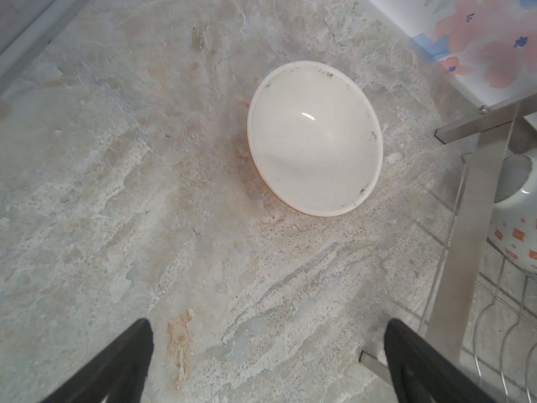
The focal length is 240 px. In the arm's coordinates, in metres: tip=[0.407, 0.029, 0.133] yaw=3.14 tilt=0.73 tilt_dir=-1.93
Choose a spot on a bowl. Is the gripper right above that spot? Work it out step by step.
Bowl: pixel (314, 127)
Spot straight below the gripper: (228, 286)
Offset right in the image ≈ 0.078 m
Offset up in the image ≈ 0.137 m
Image right, in the arm's axes = (cos(yaw), sin(yaw)) = (cos(3.14), sin(3.14)) = (-1.000, 0.002)
Image up, in the arm's axes = (-sin(yaw), cos(yaw)) = (-0.002, -1.000)
Move = offset right × image right + offset up × image up = 0.078 × (-1.000, 0.002) + 0.137 × (-0.002, -1.000) = (-0.078, -0.137) m
Target = tip + move = (0.407, 0.029) + (-0.078, -0.137) = (0.329, -0.108) m
Length of the move = √((-0.078)² + (-0.137)²) = 0.158 m
Lined up (within 0.02 m)? 0.158 ≥ 0.02, so no
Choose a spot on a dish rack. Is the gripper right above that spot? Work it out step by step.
Dish rack: pixel (503, 330)
Spot straight below the gripper: (228, 286)
Offset right in the image ≈ 0.335 m
Offset up in the image ≈ -0.064 m
Image right, in the arm's axes = (cos(yaw), sin(yaw)) = (cos(3.14), sin(3.14)) = (-1.000, 0.002)
Image up, in the arm's axes = (-sin(yaw), cos(yaw)) = (-0.002, -1.000)
Move = offset right × image right + offset up × image up = 0.335 × (-1.000, 0.002) + (-0.064) × (-0.002, -1.000) = (-0.335, 0.065) m
Target = tip + move = (0.407, 0.029) + (-0.335, 0.065) = (0.072, 0.094) m
Length of the move = √((-0.335)² + 0.065²) = 0.341 m
Lined up (within 0.02 m)? 0.341 ≥ 0.02, so no
